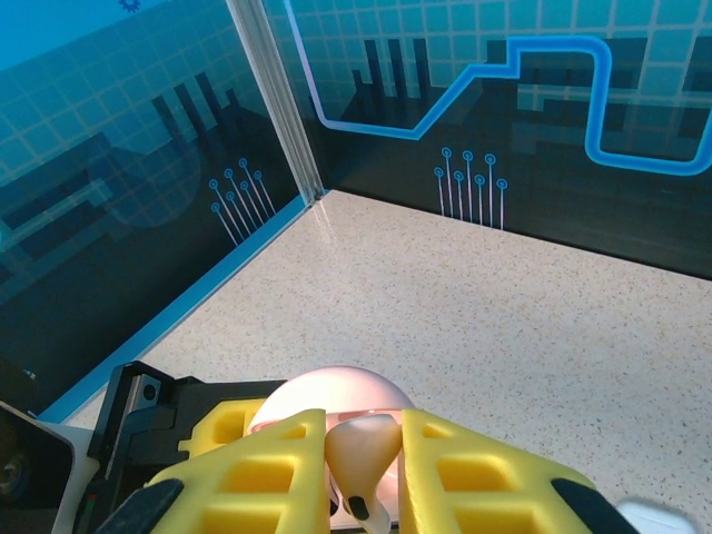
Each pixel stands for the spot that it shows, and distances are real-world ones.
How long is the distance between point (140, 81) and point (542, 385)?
0.699 metres

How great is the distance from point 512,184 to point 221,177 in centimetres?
50.7

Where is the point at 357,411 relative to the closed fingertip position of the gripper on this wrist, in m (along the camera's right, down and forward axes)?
(-0.001, 0.001, 0.018)

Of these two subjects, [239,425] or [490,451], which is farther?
[239,425]

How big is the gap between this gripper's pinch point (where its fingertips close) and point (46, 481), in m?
0.101

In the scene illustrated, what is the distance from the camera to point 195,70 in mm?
707

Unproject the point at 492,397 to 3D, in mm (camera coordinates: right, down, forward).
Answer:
(158, 148, 508)

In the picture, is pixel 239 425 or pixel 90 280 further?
pixel 90 280

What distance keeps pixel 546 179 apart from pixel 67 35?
67.3 centimetres

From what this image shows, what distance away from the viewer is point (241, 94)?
0.782m

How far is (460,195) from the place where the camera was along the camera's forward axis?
2.384 ft

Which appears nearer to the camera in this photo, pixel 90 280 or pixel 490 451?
pixel 490 451

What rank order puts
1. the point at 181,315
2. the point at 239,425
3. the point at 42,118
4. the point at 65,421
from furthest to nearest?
the point at 181,315, the point at 65,421, the point at 42,118, the point at 239,425

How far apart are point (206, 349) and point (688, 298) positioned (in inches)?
26.31

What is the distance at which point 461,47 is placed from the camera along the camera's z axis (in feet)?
1.853

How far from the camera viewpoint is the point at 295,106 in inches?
33.02

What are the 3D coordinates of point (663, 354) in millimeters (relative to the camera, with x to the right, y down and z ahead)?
(353, 96, 498)

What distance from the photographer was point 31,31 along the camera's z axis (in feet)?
1.766

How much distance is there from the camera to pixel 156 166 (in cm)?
70.4

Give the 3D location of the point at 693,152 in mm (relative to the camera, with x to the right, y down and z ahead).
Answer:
(373, -132, 478)

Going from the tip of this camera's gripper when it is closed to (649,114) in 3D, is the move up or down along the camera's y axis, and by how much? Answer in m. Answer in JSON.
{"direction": "up", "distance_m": 0.210}

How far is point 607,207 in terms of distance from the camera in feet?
1.900

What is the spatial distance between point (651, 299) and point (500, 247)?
0.705 ft

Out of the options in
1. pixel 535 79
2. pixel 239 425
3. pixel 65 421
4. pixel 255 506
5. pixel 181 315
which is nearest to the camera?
pixel 255 506

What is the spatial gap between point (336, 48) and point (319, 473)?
0.735 meters

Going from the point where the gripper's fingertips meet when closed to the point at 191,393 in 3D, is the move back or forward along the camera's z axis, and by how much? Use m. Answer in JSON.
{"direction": "forward", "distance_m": 0.051}

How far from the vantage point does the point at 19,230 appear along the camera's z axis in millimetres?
585
